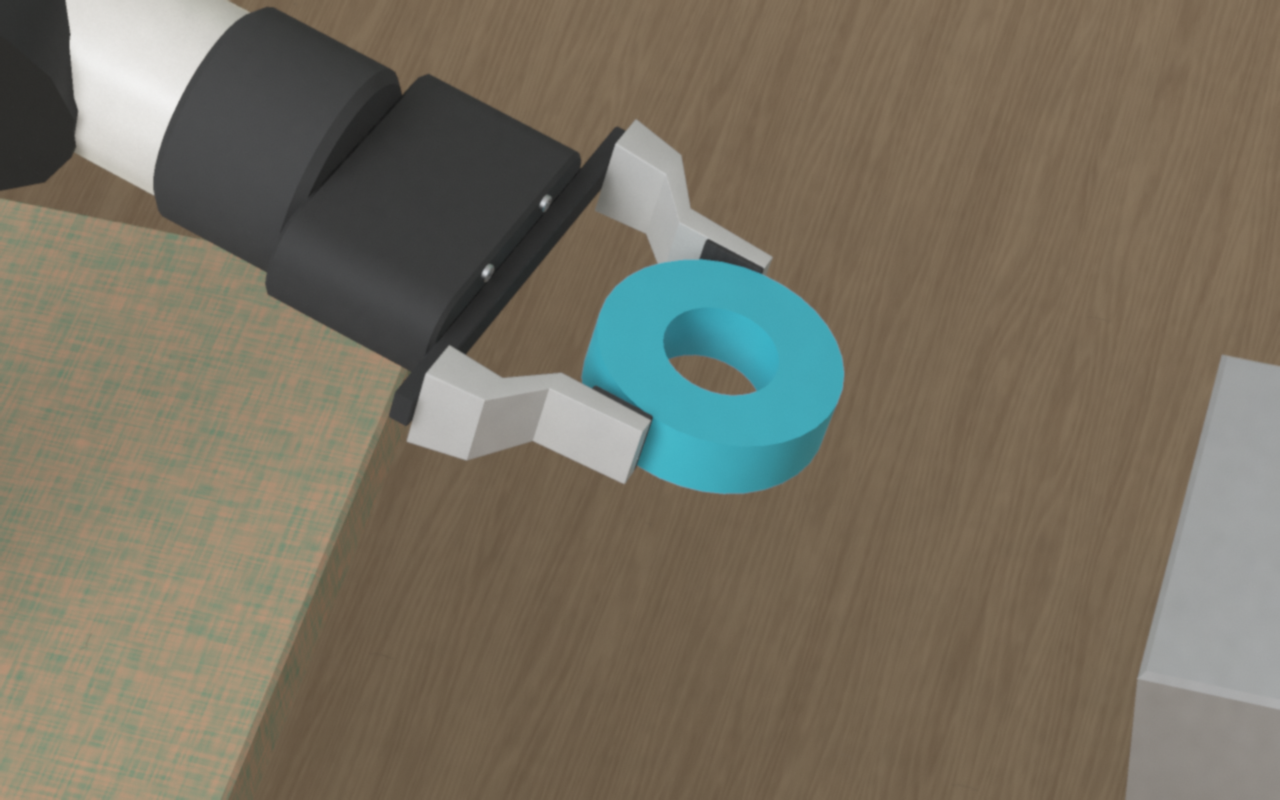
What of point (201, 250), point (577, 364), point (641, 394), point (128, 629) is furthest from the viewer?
point (577, 364)

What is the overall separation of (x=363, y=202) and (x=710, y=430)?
0.369 ft

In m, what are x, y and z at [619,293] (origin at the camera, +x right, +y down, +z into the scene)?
(-0.006, -0.029, 1.041)

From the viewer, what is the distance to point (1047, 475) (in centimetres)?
260.0

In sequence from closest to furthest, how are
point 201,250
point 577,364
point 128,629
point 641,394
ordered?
1. point 641,394
2. point 128,629
3. point 201,250
4. point 577,364

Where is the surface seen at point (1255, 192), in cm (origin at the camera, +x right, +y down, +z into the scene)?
(43.6, -14.7, 274.2)

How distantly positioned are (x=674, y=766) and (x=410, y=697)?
0.181 meters

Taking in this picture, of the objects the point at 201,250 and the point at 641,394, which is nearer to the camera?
the point at 641,394

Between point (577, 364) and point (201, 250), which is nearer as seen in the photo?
point (201, 250)

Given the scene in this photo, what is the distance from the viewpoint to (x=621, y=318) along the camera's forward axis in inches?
40.72

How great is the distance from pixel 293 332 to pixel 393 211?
0.497 metres

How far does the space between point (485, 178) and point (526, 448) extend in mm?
1586

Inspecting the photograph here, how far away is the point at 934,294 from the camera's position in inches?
106.28

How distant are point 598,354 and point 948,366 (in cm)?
165.0

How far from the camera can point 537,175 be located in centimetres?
105.7

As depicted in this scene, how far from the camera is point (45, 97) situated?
3.421ft

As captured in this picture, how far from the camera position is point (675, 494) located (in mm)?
2605

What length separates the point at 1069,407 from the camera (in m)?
2.634

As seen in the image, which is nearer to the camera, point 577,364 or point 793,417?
point 793,417

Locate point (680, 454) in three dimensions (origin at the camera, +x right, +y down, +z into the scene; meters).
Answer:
(0.011, 0.014, 1.016)

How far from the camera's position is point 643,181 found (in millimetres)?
1079

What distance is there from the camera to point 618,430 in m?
1.009

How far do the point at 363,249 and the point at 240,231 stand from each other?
4.0 cm
